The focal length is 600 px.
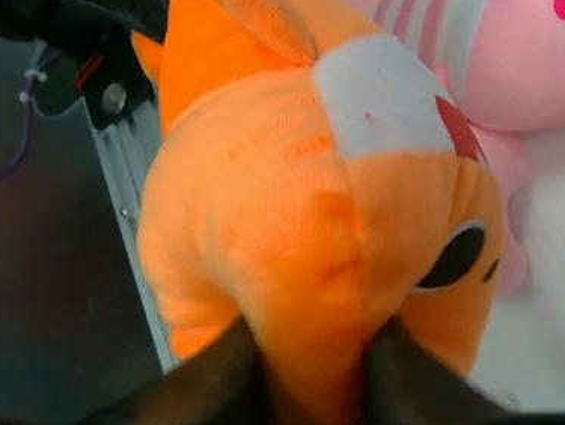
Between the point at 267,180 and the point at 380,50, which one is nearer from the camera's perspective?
the point at 267,180

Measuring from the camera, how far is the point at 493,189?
0.481 ft

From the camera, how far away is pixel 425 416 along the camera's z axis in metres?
0.071

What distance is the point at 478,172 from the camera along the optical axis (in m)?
0.139

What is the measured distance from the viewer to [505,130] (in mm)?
305

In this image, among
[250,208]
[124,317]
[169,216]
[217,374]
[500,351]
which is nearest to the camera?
[217,374]

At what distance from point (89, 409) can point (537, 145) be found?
0.410 metres

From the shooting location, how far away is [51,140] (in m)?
0.602

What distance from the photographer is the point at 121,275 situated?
518 millimetres

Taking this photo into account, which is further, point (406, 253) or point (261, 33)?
point (261, 33)

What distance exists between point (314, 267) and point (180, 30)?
0.083m

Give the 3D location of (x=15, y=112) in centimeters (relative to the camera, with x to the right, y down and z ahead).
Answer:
(-27.3, -10.3, 64.4)

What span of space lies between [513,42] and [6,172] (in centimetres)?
53.0

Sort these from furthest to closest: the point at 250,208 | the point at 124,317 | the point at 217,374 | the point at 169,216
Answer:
the point at 124,317, the point at 169,216, the point at 250,208, the point at 217,374

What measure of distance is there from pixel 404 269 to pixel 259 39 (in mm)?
62

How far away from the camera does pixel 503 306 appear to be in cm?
33.8

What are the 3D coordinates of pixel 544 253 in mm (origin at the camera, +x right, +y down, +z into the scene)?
(151, 24, 330)

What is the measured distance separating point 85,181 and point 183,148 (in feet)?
1.507

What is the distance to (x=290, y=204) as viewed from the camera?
11.1 centimetres

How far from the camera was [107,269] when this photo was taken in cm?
52.9

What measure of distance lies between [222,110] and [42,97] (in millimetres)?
546

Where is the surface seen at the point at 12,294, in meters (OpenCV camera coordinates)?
(-0.258, 0.079, 0.596)

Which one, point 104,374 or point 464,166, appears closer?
point 464,166
